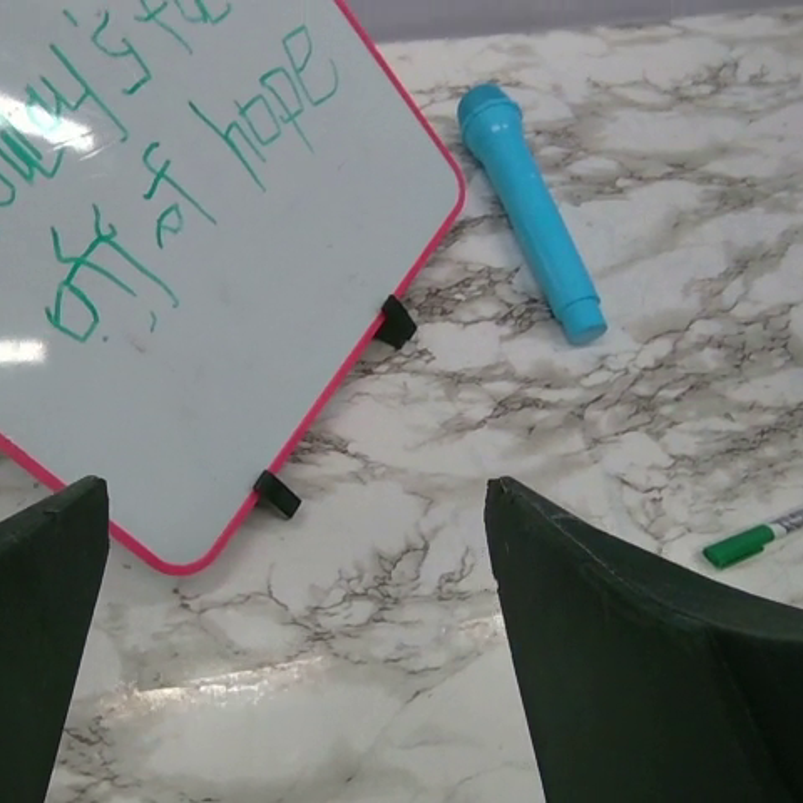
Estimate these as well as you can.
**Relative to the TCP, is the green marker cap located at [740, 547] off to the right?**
yes

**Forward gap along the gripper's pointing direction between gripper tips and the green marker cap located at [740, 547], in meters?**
about 0.098 m

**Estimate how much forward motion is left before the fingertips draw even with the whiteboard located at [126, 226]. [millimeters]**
about 208 mm

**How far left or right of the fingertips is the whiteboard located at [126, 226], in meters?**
0.097 m left

